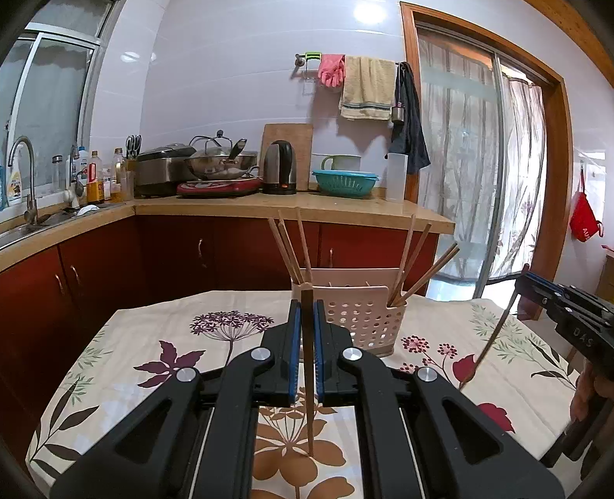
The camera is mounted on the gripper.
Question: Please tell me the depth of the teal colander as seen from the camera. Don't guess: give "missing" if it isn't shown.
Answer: It's 36.8 inches away.

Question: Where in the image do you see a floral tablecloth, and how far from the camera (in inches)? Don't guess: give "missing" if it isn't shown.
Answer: column 160, row 355, 13.1 inches

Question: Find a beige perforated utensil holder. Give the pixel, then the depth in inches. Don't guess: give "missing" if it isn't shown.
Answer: column 362, row 320, 13.5 inches

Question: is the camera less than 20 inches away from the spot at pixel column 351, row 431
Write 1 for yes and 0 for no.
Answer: 1

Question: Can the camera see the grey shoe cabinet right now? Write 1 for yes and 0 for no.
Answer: 0

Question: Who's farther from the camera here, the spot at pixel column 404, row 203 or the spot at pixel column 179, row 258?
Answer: My answer is the spot at pixel column 404, row 203.

